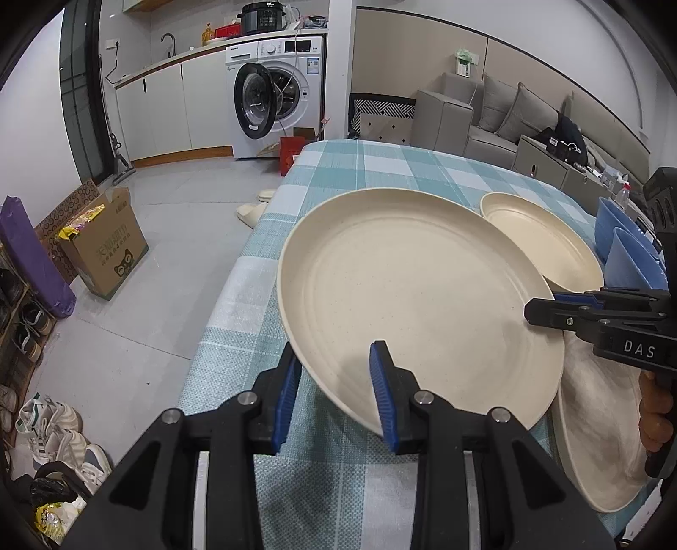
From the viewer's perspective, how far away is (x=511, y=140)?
1308 mm

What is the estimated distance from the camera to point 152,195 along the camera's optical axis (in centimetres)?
128.4

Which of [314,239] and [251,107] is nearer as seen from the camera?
[314,239]

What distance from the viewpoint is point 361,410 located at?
0.350 ft

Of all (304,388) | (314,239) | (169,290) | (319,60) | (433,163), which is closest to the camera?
(304,388)

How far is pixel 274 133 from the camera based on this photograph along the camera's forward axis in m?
1.41

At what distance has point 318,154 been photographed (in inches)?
16.31

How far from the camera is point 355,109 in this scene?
1727 millimetres

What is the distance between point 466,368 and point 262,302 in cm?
14.5

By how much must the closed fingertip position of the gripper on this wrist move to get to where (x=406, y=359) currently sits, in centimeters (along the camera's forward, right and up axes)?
(0.5, 3.9, -0.8)

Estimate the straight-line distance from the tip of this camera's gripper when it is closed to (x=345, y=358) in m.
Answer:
0.007

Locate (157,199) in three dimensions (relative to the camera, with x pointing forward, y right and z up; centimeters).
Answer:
(124.2, -108.4, 49.2)

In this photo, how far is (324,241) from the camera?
172 mm

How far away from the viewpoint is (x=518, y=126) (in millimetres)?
1197

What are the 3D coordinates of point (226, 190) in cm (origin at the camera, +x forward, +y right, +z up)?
(127.7, -60.7, 50.1)

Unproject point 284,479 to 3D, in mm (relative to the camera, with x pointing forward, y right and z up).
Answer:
(104, -27, -103)

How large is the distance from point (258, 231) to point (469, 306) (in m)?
0.20

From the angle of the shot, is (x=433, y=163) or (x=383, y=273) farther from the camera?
(x=433, y=163)

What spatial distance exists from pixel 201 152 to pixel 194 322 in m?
1.57

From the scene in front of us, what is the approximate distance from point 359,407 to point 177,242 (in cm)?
111.8

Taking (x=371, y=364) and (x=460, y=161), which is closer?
(x=371, y=364)

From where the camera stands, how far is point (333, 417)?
131 mm

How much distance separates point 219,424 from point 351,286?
0.379 ft

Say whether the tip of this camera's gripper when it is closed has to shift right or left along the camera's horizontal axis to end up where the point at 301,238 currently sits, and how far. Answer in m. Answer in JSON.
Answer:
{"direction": "left", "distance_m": 0.021}

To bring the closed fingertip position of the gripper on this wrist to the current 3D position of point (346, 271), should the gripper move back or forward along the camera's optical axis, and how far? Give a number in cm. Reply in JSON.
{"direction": "forward", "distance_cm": 3.6}

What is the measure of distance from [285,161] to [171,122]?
114.9 centimetres

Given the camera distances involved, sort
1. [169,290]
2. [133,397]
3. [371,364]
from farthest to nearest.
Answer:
[169,290] > [133,397] > [371,364]
